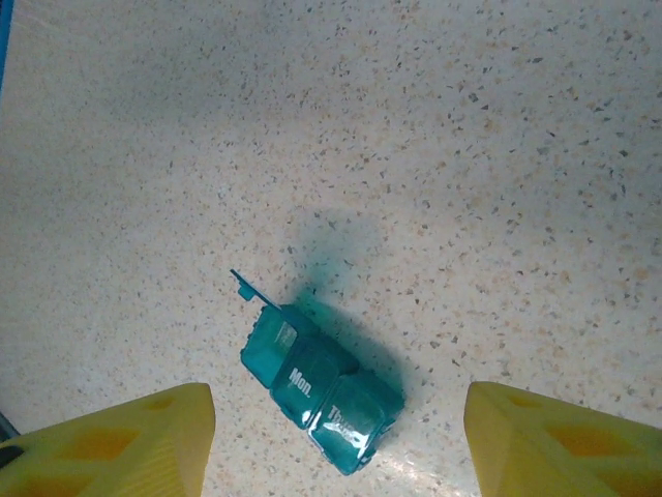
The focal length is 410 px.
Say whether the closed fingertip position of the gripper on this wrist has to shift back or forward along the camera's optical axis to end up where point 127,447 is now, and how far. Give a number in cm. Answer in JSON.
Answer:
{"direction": "back", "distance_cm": 3.0}

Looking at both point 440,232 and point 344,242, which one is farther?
point 344,242

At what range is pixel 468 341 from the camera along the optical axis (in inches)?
6.99

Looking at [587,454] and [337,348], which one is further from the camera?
[337,348]

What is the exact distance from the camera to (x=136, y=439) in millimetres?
65

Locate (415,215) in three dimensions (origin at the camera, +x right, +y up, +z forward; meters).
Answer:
(0.040, 0.018, 0.195)

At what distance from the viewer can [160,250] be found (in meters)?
0.305

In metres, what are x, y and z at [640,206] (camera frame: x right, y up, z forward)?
(0.113, 0.017, 0.147)

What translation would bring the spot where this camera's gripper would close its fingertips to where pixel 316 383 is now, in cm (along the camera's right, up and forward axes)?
(-0.9, -2.8, 10.0)

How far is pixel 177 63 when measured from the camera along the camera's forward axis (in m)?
0.310

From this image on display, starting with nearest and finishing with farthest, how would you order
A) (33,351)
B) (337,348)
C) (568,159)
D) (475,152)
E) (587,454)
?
1. (587,454)
2. (568,159)
3. (475,152)
4. (337,348)
5. (33,351)

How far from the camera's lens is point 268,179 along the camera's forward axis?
0.250 metres

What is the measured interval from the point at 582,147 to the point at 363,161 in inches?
3.91

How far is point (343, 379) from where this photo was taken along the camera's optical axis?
18.7 cm

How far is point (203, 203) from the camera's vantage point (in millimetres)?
282

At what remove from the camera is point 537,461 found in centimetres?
6.3

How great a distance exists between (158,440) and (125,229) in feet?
1.012

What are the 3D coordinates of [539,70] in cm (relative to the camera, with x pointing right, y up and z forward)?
(8.7, 7.6, 16.9)

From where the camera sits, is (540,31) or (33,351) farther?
(33,351)

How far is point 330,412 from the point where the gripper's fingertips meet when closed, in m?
0.101

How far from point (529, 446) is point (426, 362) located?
12.4 centimetres

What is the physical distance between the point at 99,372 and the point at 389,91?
12.69 inches

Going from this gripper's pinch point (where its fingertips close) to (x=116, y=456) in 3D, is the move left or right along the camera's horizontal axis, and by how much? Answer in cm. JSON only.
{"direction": "left", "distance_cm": 3.6}

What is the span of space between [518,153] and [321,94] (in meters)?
0.115

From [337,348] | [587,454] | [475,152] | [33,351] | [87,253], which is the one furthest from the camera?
[33,351]

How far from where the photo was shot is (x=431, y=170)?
192 mm

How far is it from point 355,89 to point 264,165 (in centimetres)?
7.3
